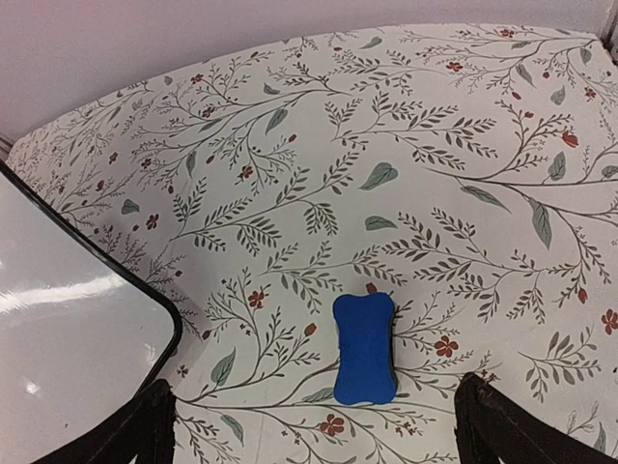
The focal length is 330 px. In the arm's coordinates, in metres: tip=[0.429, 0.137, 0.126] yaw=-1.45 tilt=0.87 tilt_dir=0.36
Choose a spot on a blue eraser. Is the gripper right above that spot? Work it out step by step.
Blue eraser: at (363, 318)
Going straight down, the gripper lands at: (359, 380)
Gap right in the picture ~ 0.004 m
Gap up in the picture ~ 0.037 m
Picture right, in the arm's axes = (cos(yaw), sin(yaw)) = (cos(-1.45), sin(-1.45)) = (0.121, -0.993)
Picture up, in the arm's axes = (-sin(yaw), cos(yaw)) = (0.993, 0.121)
Move = gap right * picture right + gap up * picture up = 0.004 * (0.121, -0.993) + 0.037 * (0.993, 0.121) = (0.037, 0.001) m
Target = tip + move = (0.429, 0.137) + (0.037, 0.001) = (0.466, 0.138) m
Length of the move = sqrt(0.037**2 + 0.001**2) = 0.037 m
Lined up (within 0.02 m)? 0.037 >= 0.02, so no
